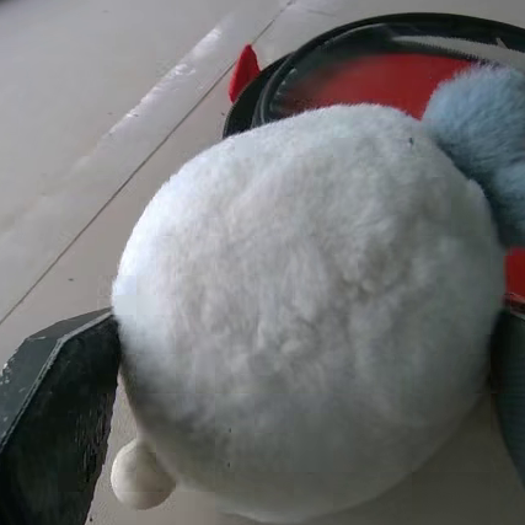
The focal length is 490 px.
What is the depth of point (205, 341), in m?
0.07
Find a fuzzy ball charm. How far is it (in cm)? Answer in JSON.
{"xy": [304, 307], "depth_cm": 7.2}
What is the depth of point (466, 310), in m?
0.08
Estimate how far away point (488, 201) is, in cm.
8.6
